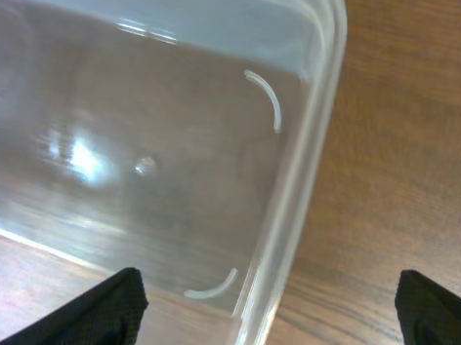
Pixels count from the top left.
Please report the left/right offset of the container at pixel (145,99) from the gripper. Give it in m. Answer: left by 0.077 m
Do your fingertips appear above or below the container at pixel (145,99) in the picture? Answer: below
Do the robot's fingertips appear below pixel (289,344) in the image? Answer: no
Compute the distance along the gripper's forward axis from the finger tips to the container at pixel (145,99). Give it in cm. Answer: ~12.7 cm
